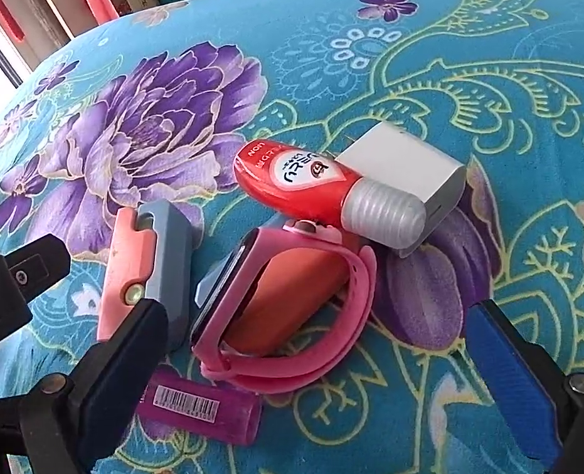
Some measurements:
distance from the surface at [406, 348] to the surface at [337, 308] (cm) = 3.0
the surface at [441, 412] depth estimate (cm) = 11.1
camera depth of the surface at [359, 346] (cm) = 13.3
